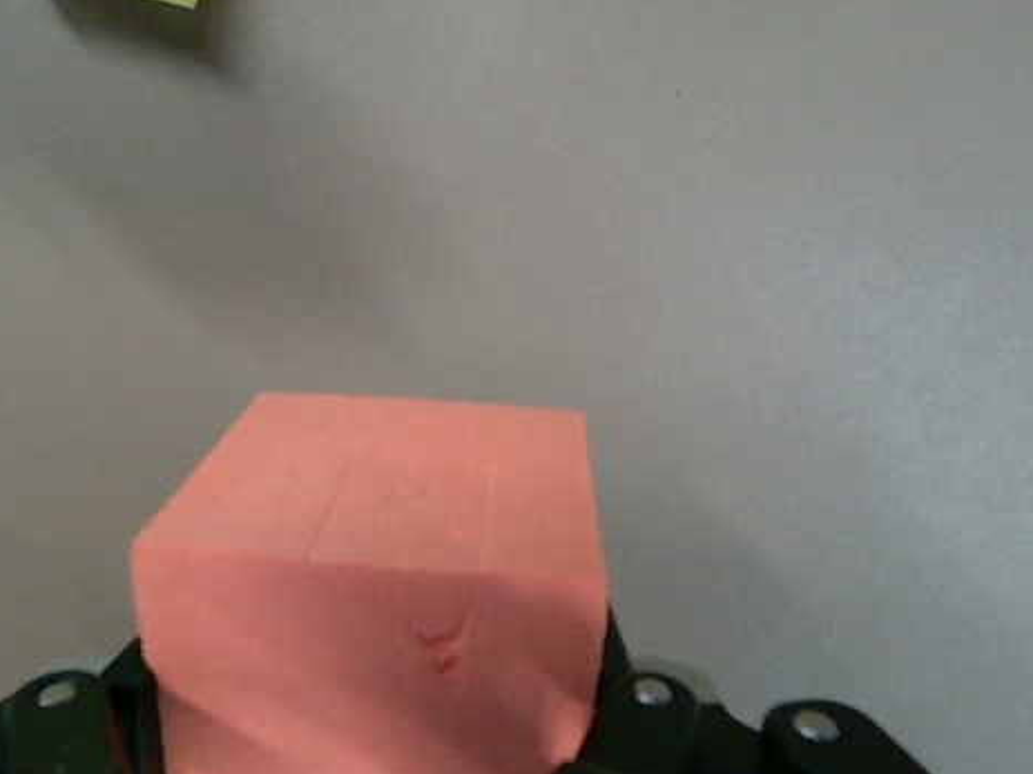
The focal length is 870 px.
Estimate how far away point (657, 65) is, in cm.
29.6
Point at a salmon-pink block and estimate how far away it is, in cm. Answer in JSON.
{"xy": [371, 583], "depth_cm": 10.9}
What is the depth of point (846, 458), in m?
0.31
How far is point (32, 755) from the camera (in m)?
0.10
